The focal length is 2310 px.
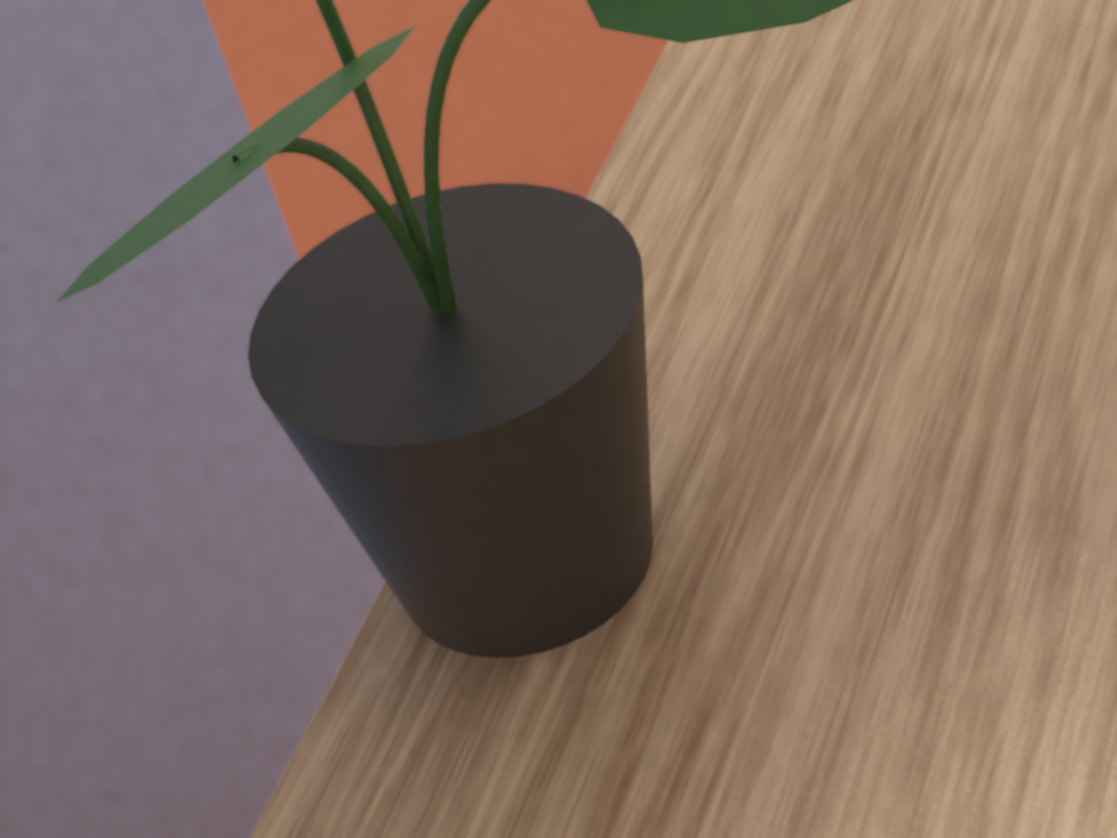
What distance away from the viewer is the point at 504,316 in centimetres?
60.7

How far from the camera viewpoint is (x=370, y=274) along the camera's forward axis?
0.63 metres

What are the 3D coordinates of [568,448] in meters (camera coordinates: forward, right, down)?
(0.594, 0.003, 0.008)

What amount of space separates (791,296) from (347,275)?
170 millimetres

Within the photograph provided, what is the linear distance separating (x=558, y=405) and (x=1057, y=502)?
158 mm

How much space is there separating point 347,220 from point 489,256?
1.56 metres

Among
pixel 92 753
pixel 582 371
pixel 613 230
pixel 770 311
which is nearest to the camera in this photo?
pixel 582 371

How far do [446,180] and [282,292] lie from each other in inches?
61.30

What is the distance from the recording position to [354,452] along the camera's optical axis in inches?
23.03

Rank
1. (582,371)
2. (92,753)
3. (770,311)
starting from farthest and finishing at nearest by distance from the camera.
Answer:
(92,753)
(770,311)
(582,371)

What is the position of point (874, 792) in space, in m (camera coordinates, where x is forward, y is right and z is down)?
(0.588, 0.080, 0.095)

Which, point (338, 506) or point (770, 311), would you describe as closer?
point (338, 506)

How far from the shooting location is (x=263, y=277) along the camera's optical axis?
3.578 feet

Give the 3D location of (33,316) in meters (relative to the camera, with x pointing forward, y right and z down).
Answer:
(0.927, -0.210, -0.041)

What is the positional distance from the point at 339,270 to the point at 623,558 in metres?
0.11

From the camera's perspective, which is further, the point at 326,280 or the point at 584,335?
the point at 326,280

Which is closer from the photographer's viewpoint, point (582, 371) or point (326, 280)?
point (582, 371)

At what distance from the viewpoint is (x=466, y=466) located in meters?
0.58

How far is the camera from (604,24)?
0.49 meters

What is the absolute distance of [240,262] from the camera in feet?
3.51

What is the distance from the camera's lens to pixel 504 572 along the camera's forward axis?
61.9cm

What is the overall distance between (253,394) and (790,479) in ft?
1.52

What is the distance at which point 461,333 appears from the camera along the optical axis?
1.987 feet
